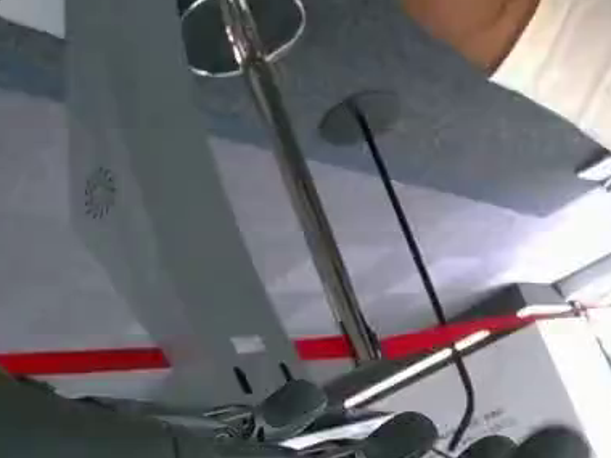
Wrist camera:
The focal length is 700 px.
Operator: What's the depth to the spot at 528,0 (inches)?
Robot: 21.9 in
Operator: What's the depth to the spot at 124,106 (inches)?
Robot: 50.9 in
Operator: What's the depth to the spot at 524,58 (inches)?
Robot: 22.6 in
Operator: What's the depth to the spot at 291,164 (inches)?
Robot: 62.8 in
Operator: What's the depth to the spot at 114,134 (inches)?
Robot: 50.2 in
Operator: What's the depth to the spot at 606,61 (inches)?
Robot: 21.8 in
